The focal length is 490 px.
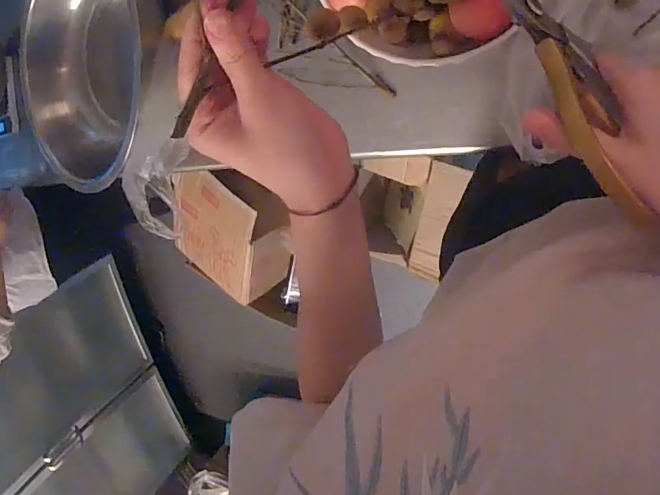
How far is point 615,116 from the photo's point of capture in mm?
203

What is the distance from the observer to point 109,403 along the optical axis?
198.5 cm

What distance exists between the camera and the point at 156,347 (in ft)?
7.723

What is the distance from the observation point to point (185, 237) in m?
1.364

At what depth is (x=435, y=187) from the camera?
3.738 feet

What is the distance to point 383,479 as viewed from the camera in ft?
0.660
